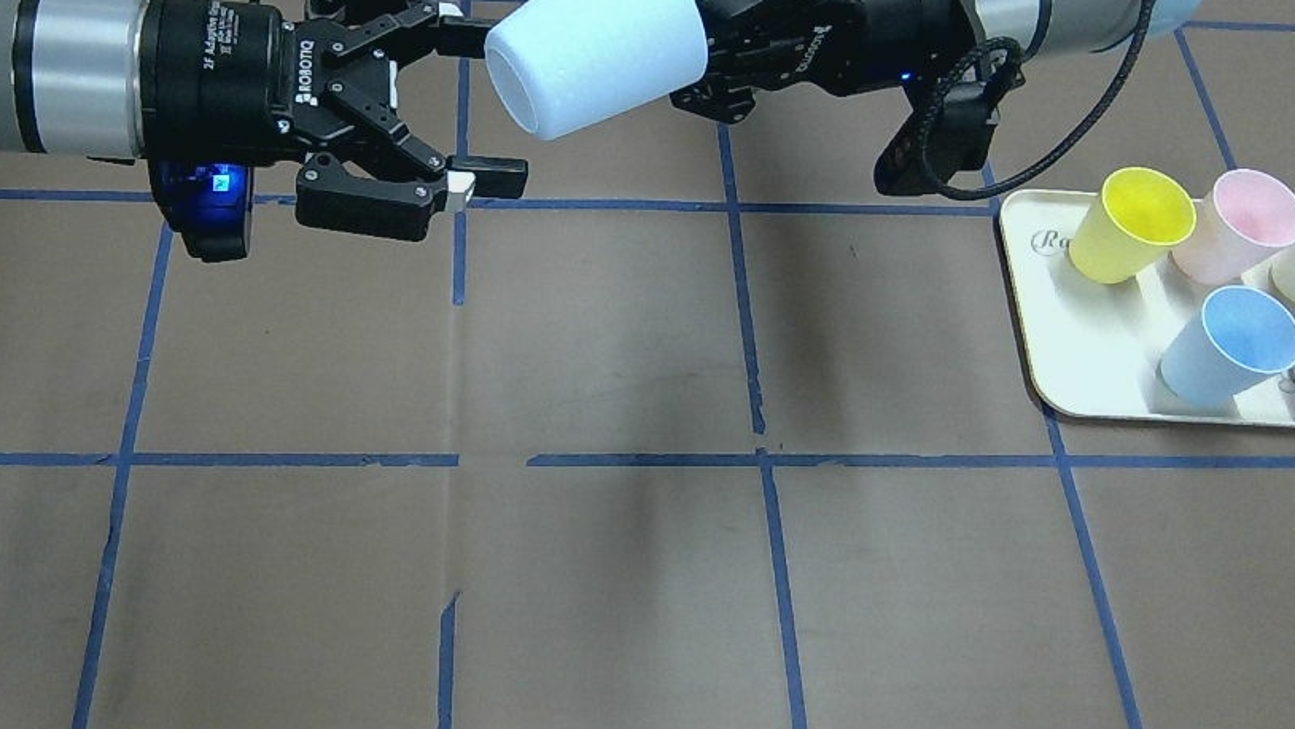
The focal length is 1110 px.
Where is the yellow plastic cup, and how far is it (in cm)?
(1127, 230), 90.1 cm
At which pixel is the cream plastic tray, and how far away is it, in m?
(1092, 350), 0.918 m
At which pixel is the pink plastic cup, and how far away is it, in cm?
(1248, 215), 94.3 cm
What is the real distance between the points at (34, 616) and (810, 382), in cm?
60.8
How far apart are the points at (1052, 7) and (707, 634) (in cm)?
47.4
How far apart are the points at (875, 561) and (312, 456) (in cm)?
43.2
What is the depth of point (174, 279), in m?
0.919
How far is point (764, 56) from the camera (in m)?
0.568
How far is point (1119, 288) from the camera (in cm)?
95.2
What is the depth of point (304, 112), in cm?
50.2
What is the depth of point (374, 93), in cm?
51.6
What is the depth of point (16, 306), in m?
0.901
